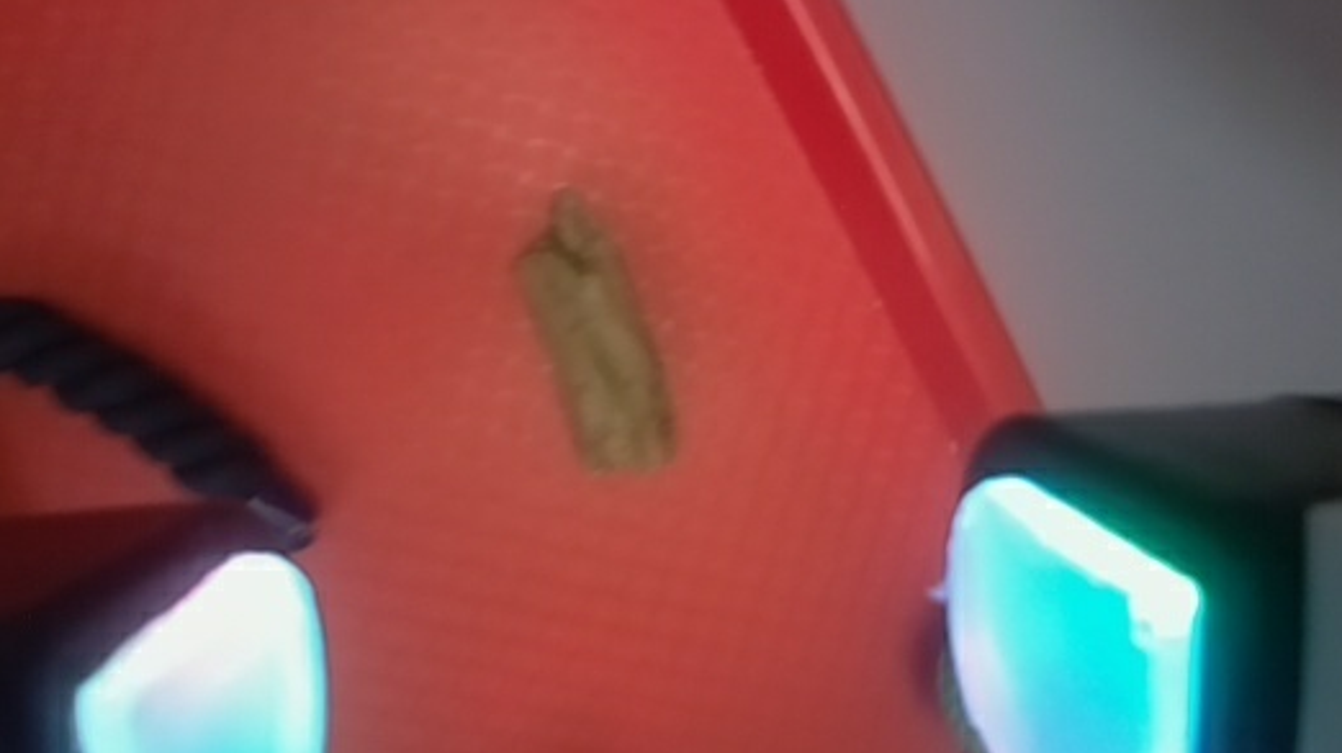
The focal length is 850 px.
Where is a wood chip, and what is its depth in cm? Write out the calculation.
Position in the image: (600, 340)
Edges: (550, 211), (643, 470)
Size in pixels = √((643 − 550)² + (470 − 211)²) = 275 px
Physical size ≈ 6.1 cm
Depth = focal length × physical size ÷ size in pixels = 850 × 6.1 ÷ 275 = 18.9 cm
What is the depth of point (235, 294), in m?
0.184
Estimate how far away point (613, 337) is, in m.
0.180
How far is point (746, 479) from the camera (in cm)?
20.0
